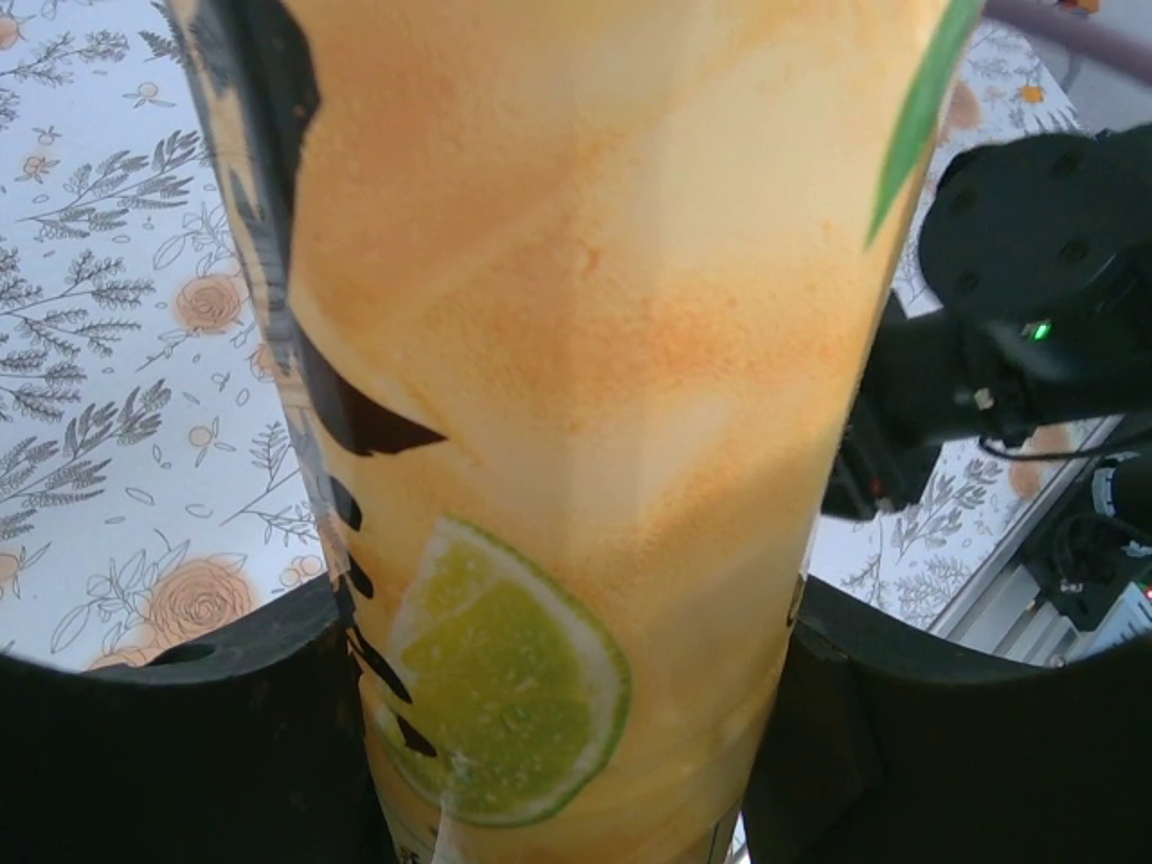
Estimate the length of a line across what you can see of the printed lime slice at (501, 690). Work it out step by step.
Physical size ≈ 2.6 cm
Opposite edges: (390, 635), (613, 746)
Size in the image = sqrt((613 - 390)^2 + (746 - 635)^2) = 249 px
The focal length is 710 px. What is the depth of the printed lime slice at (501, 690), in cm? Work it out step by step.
Depth = focal length * physical size / size in the image = 710 * 2.6 / 249 = 7.4 cm
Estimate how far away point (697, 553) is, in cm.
6.6
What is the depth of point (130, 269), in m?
0.326
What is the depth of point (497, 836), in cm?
8.3
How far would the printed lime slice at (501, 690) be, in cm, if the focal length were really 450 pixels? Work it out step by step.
Depth = focal length * physical size / size in the image = 450 * 2.6 / 249 = 4.7 cm
